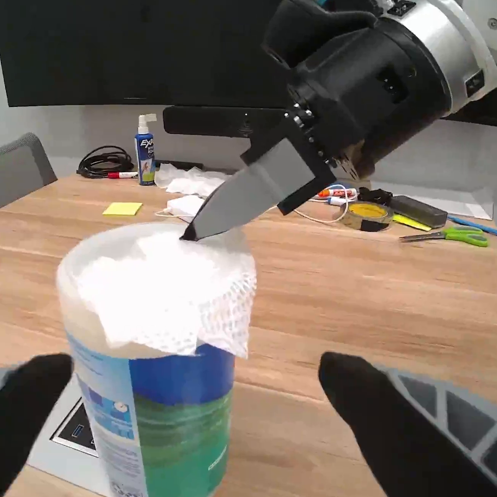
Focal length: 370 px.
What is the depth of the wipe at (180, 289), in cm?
19.3
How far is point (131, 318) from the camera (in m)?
0.162
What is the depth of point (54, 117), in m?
1.270
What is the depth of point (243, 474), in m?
0.314
